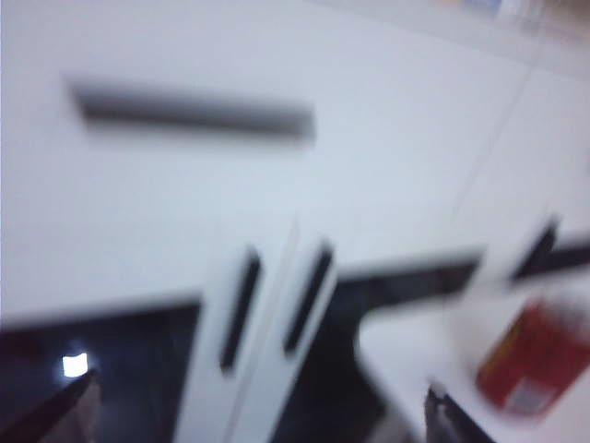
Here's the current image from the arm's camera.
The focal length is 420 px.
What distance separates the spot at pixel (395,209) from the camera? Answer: 0.413 metres
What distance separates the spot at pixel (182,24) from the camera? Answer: 0.231 metres
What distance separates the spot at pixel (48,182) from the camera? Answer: 0.241 metres
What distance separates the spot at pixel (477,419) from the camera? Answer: 0.361 metres
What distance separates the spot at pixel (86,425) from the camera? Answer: 0.089 metres
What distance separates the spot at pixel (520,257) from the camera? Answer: 0.630 metres
